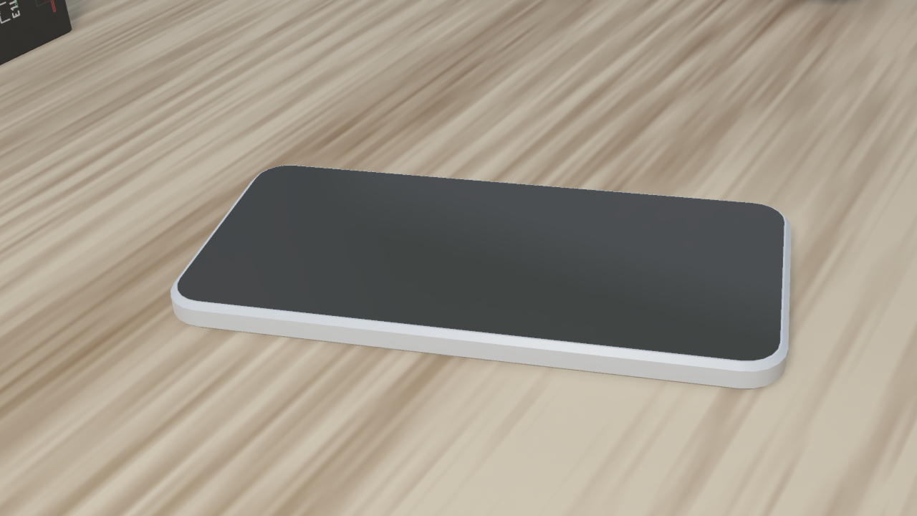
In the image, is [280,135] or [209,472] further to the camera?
[280,135]

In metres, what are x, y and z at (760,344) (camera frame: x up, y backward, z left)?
(-0.020, -0.283, -0.070)

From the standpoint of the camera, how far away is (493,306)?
30.0cm

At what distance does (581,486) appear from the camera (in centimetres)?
25.8

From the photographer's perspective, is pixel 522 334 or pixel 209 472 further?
pixel 522 334

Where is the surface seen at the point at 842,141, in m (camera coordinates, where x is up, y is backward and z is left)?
(0.037, -0.381, -0.121)

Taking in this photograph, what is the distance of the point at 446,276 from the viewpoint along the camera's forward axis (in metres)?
0.31

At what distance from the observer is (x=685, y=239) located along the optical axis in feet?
1.06

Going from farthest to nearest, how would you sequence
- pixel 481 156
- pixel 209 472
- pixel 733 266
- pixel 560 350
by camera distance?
pixel 481 156 → pixel 733 266 → pixel 560 350 → pixel 209 472

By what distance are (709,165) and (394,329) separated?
0.13m

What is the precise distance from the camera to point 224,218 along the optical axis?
342mm

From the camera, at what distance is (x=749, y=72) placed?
42.6cm

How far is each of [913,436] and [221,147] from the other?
23.1 centimetres

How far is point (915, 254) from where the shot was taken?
32.6cm

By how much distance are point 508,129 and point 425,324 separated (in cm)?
12.0

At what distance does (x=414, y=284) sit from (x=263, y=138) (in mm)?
114

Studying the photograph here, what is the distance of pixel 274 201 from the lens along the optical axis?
348 mm

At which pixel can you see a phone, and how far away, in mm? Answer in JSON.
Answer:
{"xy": [502, 274], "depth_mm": 312}
